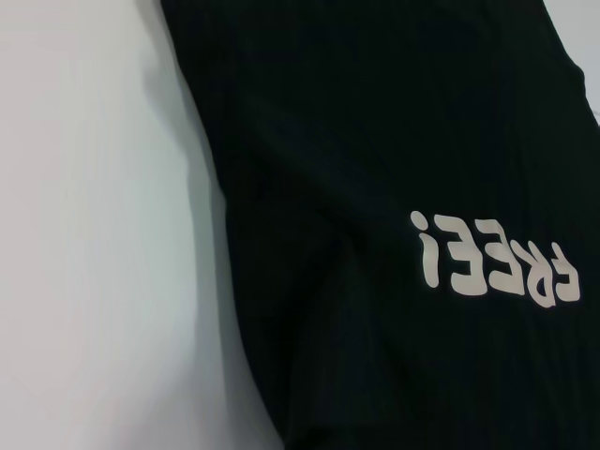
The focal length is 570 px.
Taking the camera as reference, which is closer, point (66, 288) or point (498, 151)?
point (66, 288)

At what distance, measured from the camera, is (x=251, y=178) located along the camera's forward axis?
260 millimetres

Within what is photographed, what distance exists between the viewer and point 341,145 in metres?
0.322

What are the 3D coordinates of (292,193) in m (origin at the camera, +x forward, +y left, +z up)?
(0.264, 0.000, 0.016)

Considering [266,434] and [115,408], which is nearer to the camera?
[115,408]

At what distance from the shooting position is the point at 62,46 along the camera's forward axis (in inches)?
9.67

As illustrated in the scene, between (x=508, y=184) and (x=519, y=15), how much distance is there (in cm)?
26.0

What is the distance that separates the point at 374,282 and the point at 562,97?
0.386 meters

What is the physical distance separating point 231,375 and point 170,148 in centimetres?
10.3

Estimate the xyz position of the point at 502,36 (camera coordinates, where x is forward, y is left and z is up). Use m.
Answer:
(0.539, -0.196, 0.180)

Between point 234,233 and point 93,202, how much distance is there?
0.061 meters

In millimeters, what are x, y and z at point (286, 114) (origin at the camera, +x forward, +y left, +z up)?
(287, 3, 57)

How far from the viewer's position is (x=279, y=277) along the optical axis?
0.249m

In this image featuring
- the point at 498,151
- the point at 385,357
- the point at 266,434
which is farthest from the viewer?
the point at 498,151

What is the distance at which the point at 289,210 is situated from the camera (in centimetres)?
26.3

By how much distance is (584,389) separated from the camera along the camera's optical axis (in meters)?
0.366

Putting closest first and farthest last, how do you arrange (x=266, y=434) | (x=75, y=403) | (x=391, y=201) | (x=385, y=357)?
(x=75, y=403)
(x=266, y=434)
(x=385, y=357)
(x=391, y=201)

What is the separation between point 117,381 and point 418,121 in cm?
27.0

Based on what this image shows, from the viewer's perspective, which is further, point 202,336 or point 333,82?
point 333,82

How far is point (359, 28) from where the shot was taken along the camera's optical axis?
39.3 cm

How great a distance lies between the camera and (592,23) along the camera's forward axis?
2.469 ft

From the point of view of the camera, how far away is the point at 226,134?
0.263m
